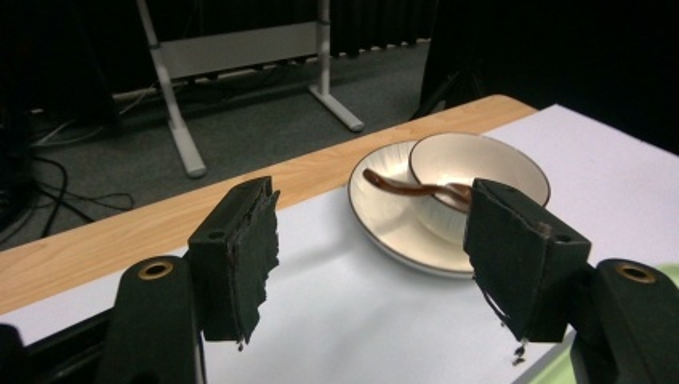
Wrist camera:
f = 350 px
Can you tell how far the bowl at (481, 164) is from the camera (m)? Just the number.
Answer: 0.3
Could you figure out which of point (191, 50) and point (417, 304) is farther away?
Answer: point (191, 50)
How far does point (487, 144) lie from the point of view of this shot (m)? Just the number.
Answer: 0.3
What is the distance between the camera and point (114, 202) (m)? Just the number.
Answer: 1.2
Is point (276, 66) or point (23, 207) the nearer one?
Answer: point (23, 207)
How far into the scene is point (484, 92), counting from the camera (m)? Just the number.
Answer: 1.4
